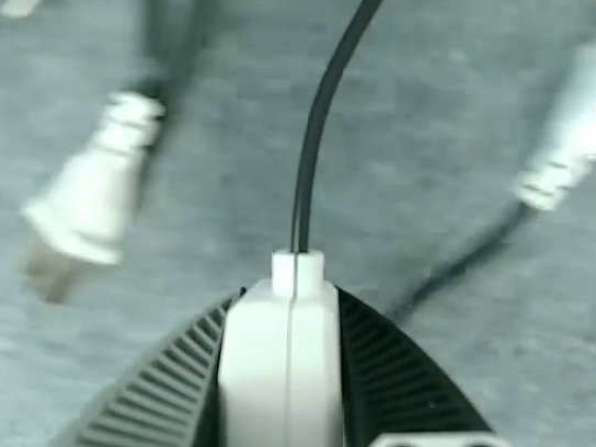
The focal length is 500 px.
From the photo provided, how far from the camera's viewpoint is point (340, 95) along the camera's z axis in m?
0.112

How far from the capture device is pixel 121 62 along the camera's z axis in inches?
4.26

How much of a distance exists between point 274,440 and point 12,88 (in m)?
0.092

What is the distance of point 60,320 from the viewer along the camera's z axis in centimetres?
13.1

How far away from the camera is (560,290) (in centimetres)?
13.2

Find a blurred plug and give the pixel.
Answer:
[90, 198]

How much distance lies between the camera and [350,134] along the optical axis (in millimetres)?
115

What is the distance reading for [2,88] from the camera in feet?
0.360

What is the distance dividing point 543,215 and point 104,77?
10.9 centimetres

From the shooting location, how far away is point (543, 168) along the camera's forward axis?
0.120 m

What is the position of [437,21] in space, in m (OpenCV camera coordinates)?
(0.030, -0.043, 0.107)

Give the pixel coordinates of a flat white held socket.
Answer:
(281, 379)

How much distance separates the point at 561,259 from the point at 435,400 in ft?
0.213

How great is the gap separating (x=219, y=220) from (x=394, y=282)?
1.88 inches

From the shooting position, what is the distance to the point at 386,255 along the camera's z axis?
0.127 metres

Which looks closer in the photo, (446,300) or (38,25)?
(38,25)

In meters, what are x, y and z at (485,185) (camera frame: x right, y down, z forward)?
(0.045, -0.009, 0.121)

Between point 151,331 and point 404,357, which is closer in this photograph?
point 404,357

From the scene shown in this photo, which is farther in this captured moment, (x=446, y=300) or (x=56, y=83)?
(x=446, y=300)
